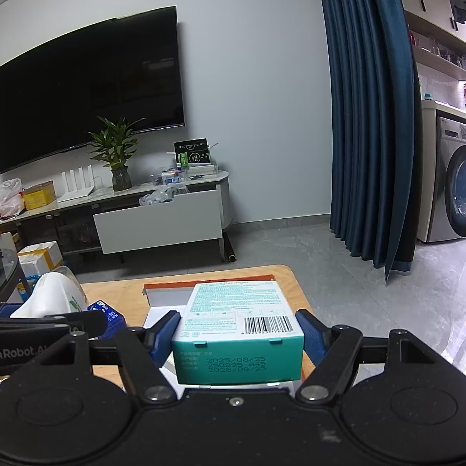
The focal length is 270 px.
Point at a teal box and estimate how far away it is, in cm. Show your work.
Pixel: (238, 333)
Opposite edges: (175, 334), (302, 331)
Size in pixels = √((302 − 175)² + (334 − 331)²) = 127 px
True size ≈ 5.9 cm
Depth = focal length × true size / size in pixels = 270 × 5.9 / 127 = 12.5 cm
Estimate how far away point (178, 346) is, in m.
0.11
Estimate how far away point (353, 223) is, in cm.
134.5
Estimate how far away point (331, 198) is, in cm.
173.8
